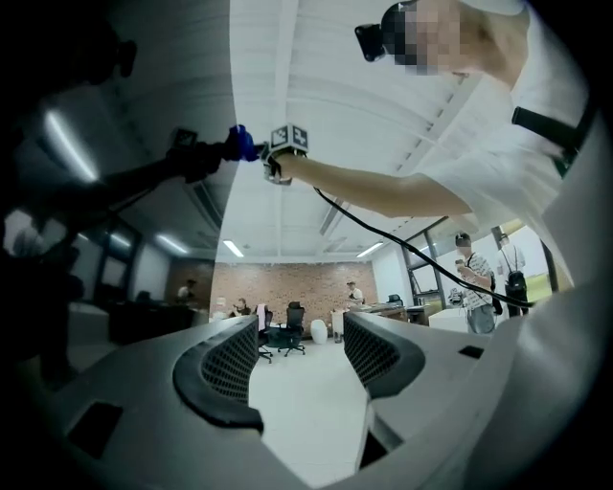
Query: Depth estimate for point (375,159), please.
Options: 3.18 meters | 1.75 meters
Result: 1.75 meters
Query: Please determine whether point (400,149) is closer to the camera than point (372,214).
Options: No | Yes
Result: Yes
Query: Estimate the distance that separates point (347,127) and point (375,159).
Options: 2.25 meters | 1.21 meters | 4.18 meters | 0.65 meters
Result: 0.65 meters
